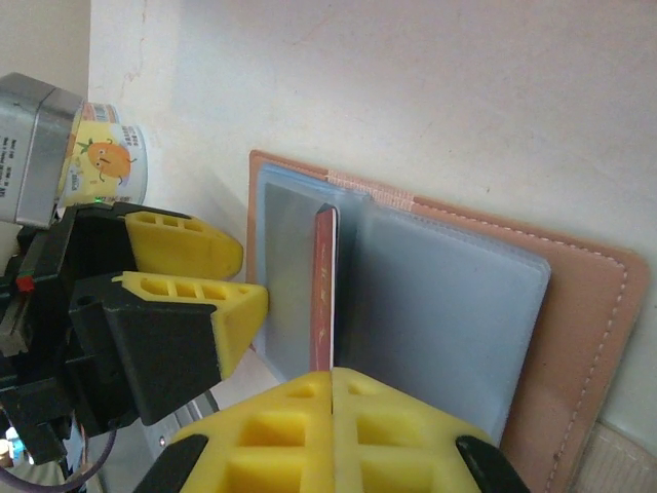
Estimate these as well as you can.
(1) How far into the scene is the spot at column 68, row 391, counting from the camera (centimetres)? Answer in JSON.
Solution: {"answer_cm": 14.3}
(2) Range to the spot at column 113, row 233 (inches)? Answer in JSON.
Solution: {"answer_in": 7.6}
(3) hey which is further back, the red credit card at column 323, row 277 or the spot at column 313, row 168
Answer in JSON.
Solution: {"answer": "spot at column 313, row 168"}
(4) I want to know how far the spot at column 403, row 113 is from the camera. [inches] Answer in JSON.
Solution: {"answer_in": 5.1}
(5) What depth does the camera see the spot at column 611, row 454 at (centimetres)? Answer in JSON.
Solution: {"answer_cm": 9.0}
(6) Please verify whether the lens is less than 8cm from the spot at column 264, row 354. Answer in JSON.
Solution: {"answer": false}
